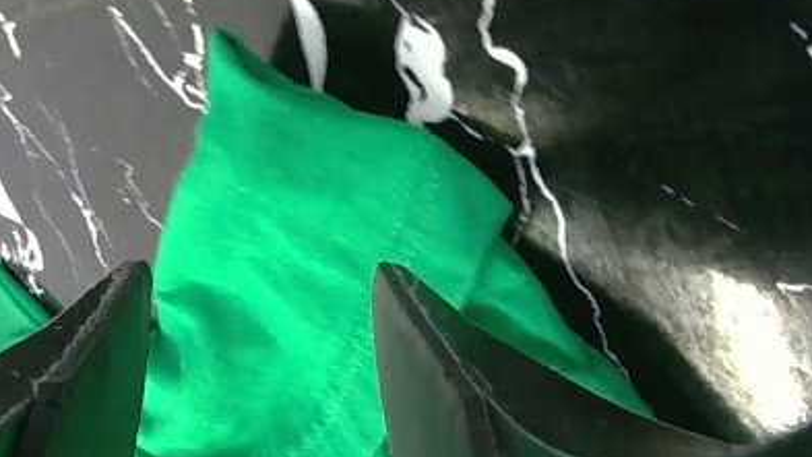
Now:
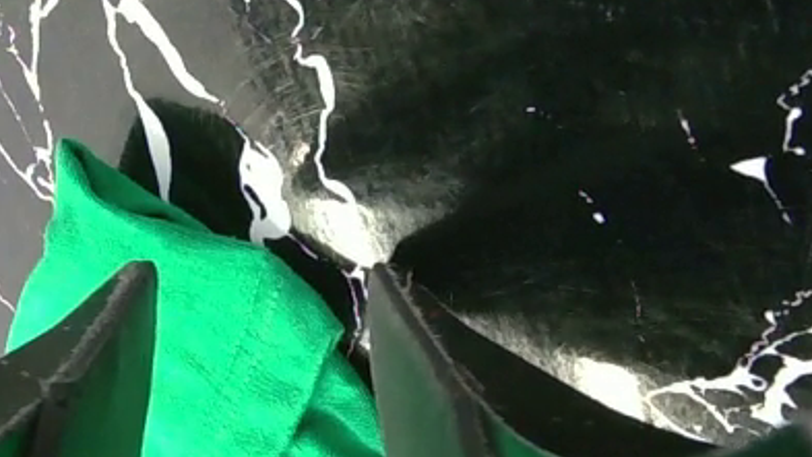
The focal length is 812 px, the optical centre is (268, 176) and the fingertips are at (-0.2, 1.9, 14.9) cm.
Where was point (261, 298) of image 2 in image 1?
[420, 183]
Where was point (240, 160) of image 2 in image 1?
[398, 39]
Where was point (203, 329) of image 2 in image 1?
[355, 222]
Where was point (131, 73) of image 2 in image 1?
out of view
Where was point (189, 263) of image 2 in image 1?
[344, 147]
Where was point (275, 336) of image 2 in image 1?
[436, 222]
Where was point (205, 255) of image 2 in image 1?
[361, 137]
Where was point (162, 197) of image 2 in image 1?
[314, 87]
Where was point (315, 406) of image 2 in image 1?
[477, 297]
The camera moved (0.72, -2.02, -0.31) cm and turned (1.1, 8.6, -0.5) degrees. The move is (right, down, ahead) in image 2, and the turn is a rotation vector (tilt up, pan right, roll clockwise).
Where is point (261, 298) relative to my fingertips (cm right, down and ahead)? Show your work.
Match in image 1: (420, 183)
Lens distortion: small
With the camera's turn undone = (420, 183) rotated by (-1.1, -8.6, 0.5) degrees = (296, 199)
Shift in y = 199 − 298 = -99 px
Pixels from centre = 199 − 176 = 23 px
Depth = (focal length × move down − pixels from centre × move ahead) / shift = (812 × (-2.02) − 23 × (-0.31)) / (-99) = (-1640.24 − (-7.13)) / (-99) = -1633.11 / (-99) = 16.5 cm
Right of the camera = (x − centre x) × depth / focal length = (261 − 268) × 16.5 / 812 = -0.1 cm
Down from the camera = (y − centre y) × depth / focal length = (298 − 176) × 16.5 / 812 = 2.5 cm
Offset = (right, down, depth) − fingertips = (-0.1, 2.5, 16.5) − (-0.2, 1.9, 14.9) = (0.1, 0.6, 1.6) cm
Is that point where the fingertips would close? maybe
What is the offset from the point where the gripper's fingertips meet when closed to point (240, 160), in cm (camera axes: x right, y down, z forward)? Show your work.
Match in image 1: (398, 39)
Lens distortion: small
With the camera's turn undone = (398, 39) rotated by (-1.1, -8.6, 0.5) degrees = (276, 57)
Shift in y = 57 − 160 = -103 px
Pixels from centre = 57 − 176 = -119 px
Depth = (focal length × move down − pixels from centre × move ahead) / shift = (812 × (-2.02) − (-119) × (-0.31)) / (-103) = (-1640.24 − 36.89) / (-103) = -1677.13 / (-103) = 16.3 cm
Right of the camera = (x − centre x) × depth / focal length = (240 − 268) × 16.3 / 812 = -0.6 cm
Down from the camera = (y − centre y) × depth / focal length = (160 − 176) × 16.3 / 812 = -0.3 cm
Offset = (right, down, depth) − fingertips = (-0.6, -0.3, 16.3) − (-0.2, 1.9, 14.9) = (-0.4, -2.2, 1.4) cm
Is that point where the fingertips would close? no
